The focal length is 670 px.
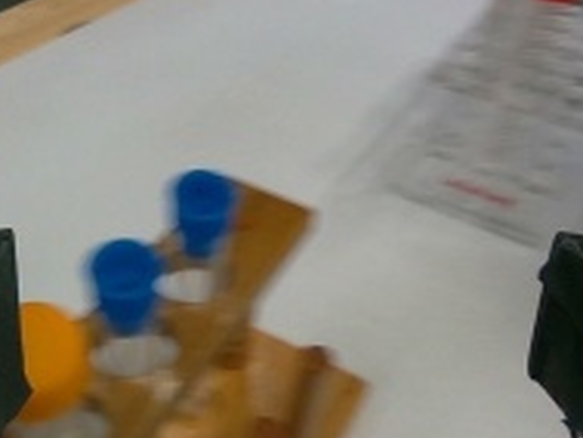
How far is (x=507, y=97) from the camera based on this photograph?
0.317m

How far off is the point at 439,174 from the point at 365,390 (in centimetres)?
14.0

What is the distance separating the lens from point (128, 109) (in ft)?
1.325

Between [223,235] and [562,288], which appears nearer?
[562,288]

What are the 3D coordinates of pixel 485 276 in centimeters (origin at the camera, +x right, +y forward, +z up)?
(9.1, 33.0, -2.8)

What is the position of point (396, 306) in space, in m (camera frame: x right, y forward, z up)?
(0.046, 0.307, -0.040)

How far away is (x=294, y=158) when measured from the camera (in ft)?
1.259

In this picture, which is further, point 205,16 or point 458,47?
point 205,16

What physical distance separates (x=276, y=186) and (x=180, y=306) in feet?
0.620

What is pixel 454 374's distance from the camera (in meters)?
0.282

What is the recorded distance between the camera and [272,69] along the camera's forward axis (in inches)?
18.09

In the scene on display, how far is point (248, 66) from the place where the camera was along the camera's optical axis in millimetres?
459

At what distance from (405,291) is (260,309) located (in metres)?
0.069

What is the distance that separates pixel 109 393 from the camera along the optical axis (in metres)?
0.157

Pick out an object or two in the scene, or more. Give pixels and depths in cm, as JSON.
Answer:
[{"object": "orange-capped tube", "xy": [60, 356], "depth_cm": 11.7}]

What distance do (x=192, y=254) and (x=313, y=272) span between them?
0.154 metres

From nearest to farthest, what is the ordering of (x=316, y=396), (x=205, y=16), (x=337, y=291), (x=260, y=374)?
(x=316, y=396)
(x=260, y=374)
(x=337, y=291)
(x=205, y=16)

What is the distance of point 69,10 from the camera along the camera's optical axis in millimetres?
541
